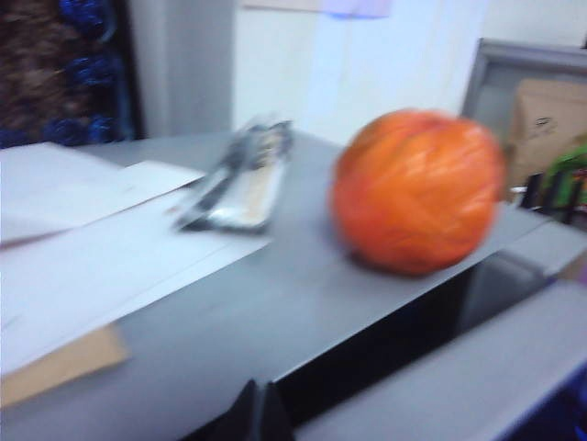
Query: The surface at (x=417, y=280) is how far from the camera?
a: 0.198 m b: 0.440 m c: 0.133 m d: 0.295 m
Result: a
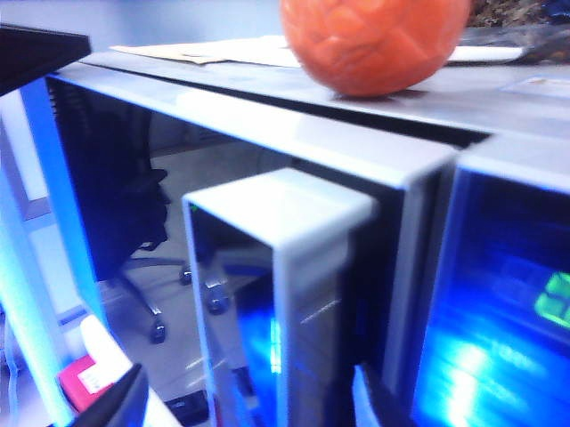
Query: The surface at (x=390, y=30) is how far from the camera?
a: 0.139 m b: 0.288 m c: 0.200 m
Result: a
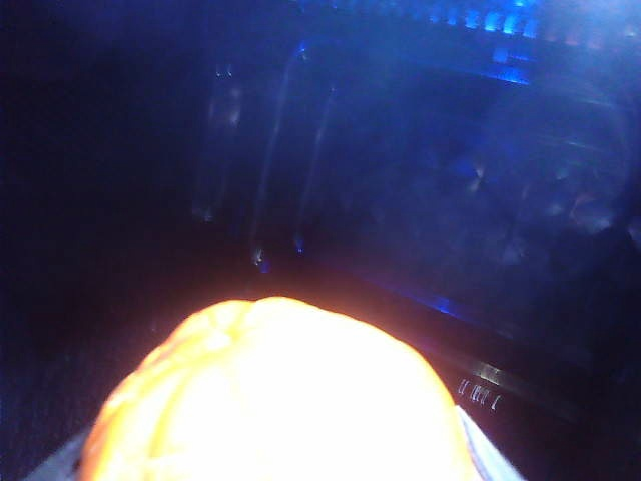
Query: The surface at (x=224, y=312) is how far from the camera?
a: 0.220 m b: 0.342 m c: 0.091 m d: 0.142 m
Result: c
